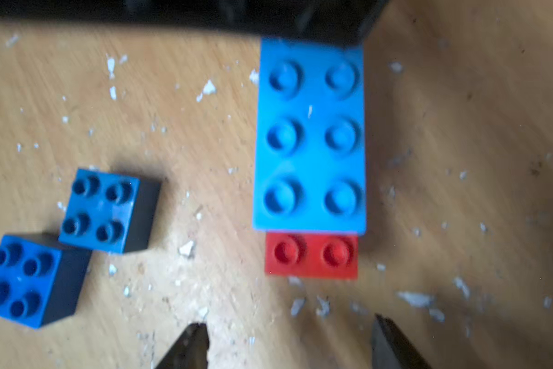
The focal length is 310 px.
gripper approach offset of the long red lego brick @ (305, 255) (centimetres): 1.4
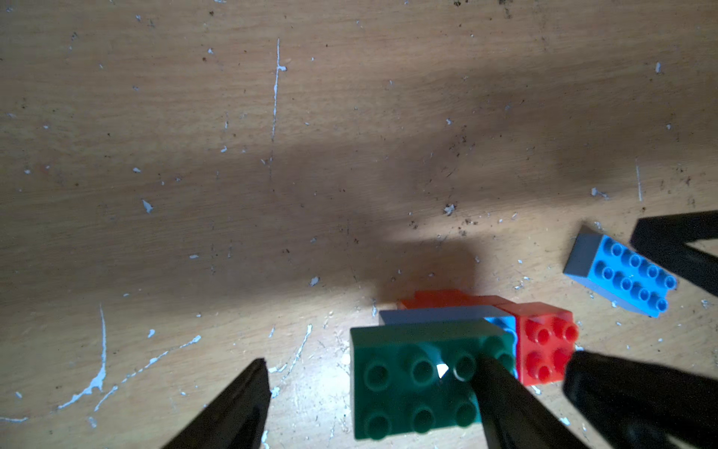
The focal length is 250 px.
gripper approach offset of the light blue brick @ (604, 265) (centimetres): 6.8
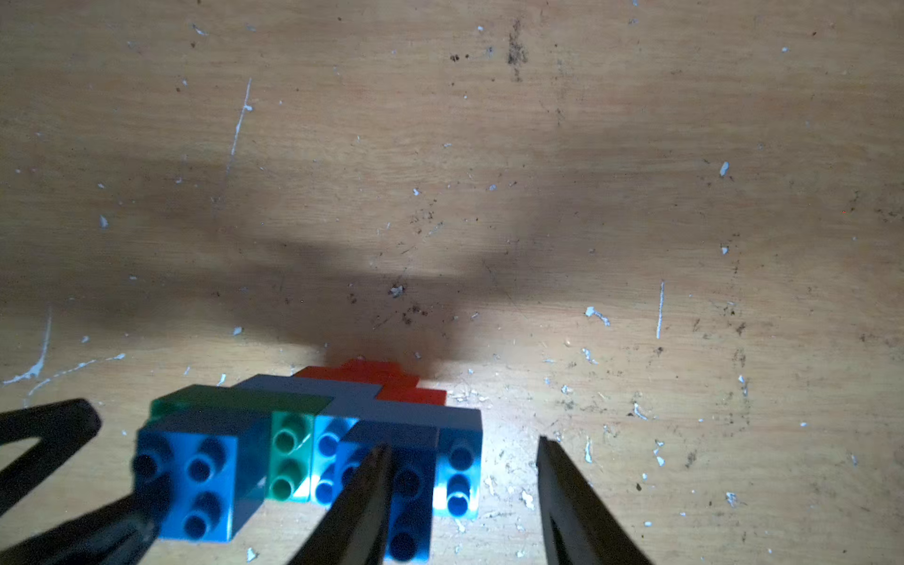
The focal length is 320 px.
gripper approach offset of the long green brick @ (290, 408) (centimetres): 1.9
